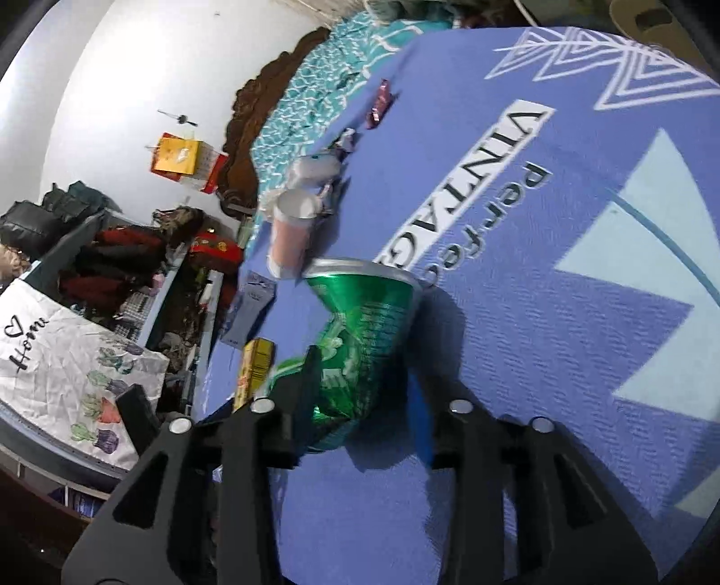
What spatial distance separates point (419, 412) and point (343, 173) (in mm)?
328

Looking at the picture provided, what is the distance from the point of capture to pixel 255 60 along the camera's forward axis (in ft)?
5.119

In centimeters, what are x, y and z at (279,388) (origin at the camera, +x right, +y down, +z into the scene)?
(-2.8, 3.4, 8.8)

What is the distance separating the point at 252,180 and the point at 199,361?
5.033 feet

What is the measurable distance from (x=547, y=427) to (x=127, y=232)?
91.80 inches

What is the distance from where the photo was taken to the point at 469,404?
0.253 feet

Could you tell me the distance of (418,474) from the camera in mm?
100

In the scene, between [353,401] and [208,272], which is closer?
[353,401]

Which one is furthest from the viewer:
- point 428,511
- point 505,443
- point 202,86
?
point 202,86

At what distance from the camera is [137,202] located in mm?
1862

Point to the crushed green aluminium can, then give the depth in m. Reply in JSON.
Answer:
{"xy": [365, 333], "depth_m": 0.118}

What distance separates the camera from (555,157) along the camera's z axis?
9.3 centimetres

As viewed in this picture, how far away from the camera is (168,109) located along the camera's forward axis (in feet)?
5.032

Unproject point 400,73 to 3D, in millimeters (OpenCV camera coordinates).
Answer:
(63, -329, 326)

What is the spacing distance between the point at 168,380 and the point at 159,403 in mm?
259

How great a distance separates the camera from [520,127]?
0.380 feet

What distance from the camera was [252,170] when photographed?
80.01 inches

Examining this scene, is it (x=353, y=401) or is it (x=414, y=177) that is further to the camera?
(x=414, y=177)
